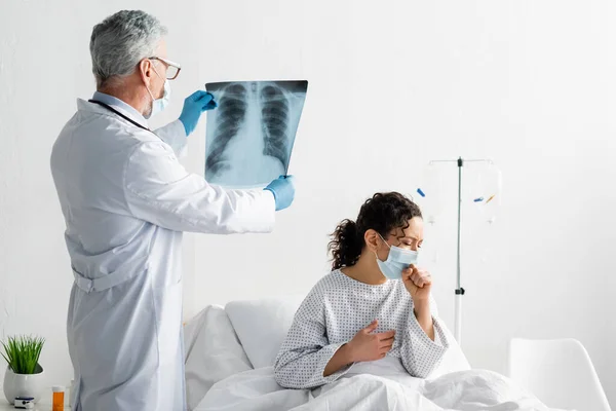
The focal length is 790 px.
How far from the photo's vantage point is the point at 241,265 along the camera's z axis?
2955mm

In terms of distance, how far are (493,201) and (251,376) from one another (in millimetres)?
1276

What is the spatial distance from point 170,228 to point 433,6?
1794 millimetres

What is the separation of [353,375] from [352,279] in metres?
0.27

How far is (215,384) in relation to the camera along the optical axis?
2.17m

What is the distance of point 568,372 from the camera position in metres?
2.79

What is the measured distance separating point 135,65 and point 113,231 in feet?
1.22

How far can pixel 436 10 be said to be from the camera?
3057 mm

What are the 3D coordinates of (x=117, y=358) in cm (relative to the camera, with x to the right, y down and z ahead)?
(-40, 32, 164)

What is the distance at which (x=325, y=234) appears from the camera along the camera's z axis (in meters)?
3.00

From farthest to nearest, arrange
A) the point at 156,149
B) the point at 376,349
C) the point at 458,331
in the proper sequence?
the point at 458,331 → the point at 376,349 → the point at 156,149

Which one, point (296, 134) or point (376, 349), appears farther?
point (296, 134)

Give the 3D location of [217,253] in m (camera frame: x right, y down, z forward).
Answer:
(-0.34, 0.18, 2.94)

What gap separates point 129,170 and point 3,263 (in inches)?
52.3

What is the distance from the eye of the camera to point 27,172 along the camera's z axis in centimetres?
271

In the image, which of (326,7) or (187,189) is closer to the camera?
(187,189)

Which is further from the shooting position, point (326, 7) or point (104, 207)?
point (326, 7)

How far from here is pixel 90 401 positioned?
1681 mm

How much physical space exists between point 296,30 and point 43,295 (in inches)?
52.2

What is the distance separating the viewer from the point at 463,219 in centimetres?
312

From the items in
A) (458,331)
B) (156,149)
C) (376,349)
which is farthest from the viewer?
(458,331)

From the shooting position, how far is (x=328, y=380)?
6.54ft

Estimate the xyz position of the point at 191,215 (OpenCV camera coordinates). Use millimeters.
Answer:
(-241, 20, 1626)
